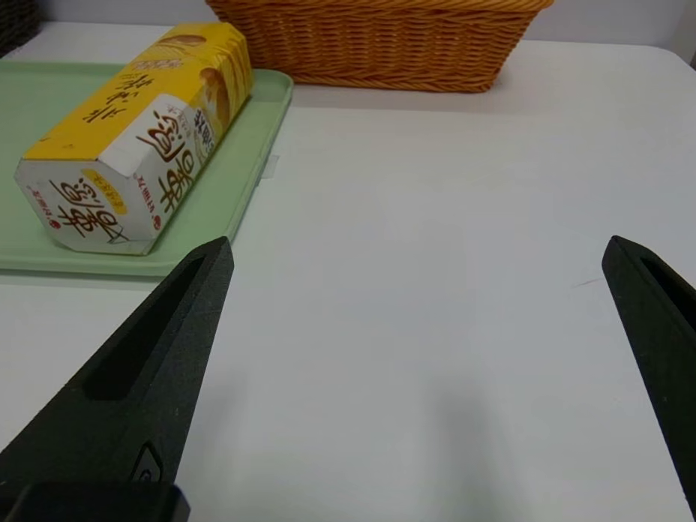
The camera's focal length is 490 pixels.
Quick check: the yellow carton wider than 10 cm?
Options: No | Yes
No
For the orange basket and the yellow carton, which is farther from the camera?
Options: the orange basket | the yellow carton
the orange basket
